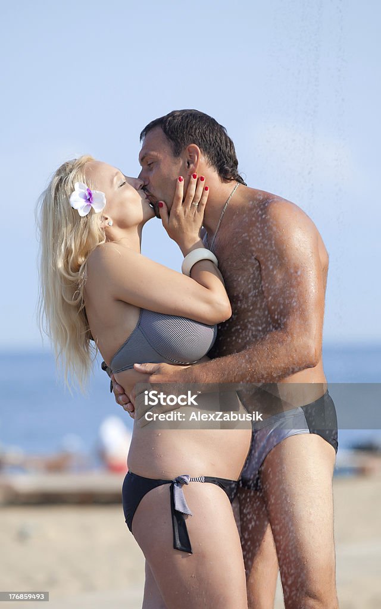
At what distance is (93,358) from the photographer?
6793 mm

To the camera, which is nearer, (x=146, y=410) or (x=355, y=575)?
(x=146, y=410)

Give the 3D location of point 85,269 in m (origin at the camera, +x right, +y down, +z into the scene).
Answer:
(-0.43, -0.14, 5.96)

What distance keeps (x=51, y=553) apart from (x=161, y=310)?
41.5 ft

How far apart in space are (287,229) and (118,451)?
2924cm

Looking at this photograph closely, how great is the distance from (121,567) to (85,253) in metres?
11.4

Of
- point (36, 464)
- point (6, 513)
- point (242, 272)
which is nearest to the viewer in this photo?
point (242, 272)

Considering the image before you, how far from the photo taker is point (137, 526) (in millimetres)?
5578

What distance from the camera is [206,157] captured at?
22.1ft

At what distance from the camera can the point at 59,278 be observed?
608cm

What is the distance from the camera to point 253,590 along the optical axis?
6.41 metres

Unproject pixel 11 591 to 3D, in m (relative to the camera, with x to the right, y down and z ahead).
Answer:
(-1.84, 2.96, 14.85)

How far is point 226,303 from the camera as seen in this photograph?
5887 millimetres

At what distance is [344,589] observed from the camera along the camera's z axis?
13039mm

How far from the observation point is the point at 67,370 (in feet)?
21.8

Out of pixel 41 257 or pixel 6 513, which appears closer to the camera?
pixel 41 257

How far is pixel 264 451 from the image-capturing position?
19.6 feet

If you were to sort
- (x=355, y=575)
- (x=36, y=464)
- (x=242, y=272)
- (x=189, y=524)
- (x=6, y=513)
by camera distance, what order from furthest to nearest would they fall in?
1. (x=36, y=464)
2. (x=6, y=513)
3. (x=355, y=575)
4. (x=242, y=272)
5. (x=189, y=524)

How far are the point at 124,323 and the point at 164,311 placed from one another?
22cm

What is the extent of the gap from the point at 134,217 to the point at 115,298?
24.2 inches

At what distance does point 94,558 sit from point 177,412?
40.5ft

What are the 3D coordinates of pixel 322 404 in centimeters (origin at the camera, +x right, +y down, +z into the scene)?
(57, 43, 623)

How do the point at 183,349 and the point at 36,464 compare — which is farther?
the point at 36,464
